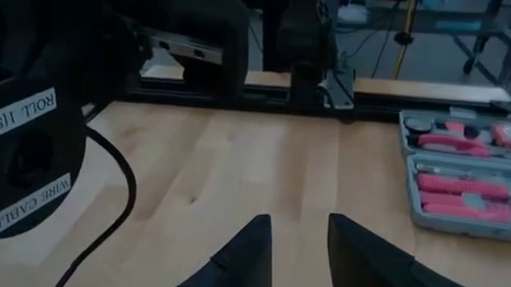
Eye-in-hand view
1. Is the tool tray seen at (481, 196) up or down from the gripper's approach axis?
down
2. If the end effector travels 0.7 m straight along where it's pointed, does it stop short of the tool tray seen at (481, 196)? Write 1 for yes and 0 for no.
0
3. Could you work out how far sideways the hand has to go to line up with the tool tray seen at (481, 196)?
0.243 m to the right
